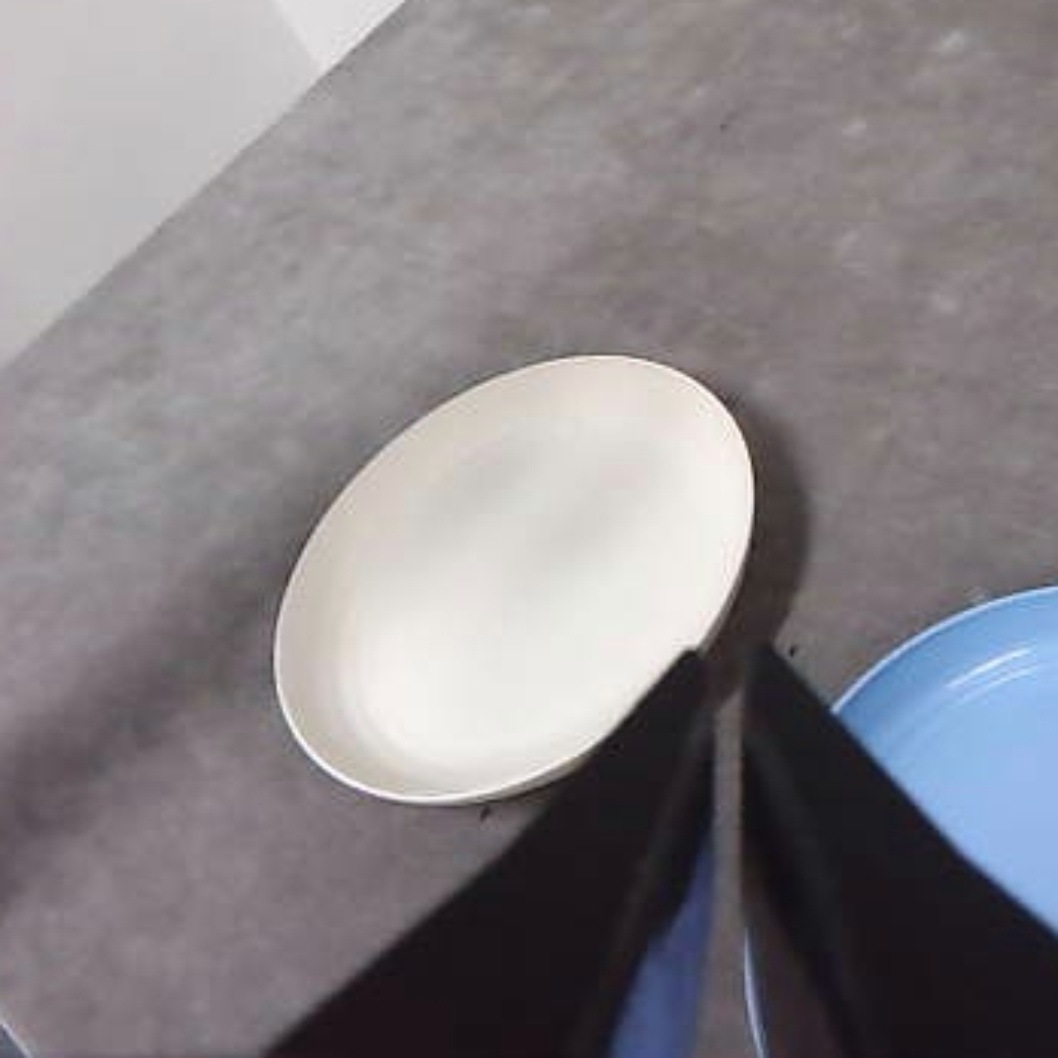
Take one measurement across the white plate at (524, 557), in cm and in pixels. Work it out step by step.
True size ≈ 19.9 cm
Opposite edges: (321, 761), (702, 390)
Size in pixels = √((702 - 321)² + (761 - 390)²) = 532 px
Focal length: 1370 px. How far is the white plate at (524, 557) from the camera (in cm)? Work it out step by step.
Depth = focal length × true size / size in pixels = 1370 × 19.9 / 532 = 51.2 cm
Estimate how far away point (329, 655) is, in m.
0.543
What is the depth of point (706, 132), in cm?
71.1
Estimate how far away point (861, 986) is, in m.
0.072
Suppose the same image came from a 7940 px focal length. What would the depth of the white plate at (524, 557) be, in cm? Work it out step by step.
Depth = focal length × true size / size in pixels = 7940 × 19.9 / 532 = 297.0 cm
